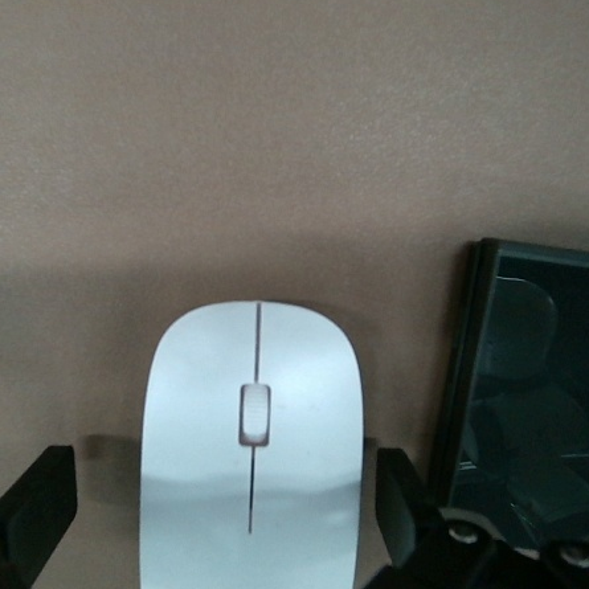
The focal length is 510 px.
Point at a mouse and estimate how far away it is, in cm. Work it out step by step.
Location: (252, 461)
Opposite edges: (142, 448), (362, 448)
Apparent size = 362 - 142 = 220 px
Real size ~ 5.5 cm
Depth = focal length * real size / apparent size = 510 * 5.5 / 220 = 12.8 cm
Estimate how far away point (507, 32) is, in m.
0.137
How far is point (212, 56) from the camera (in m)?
0.137
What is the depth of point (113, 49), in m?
0.136
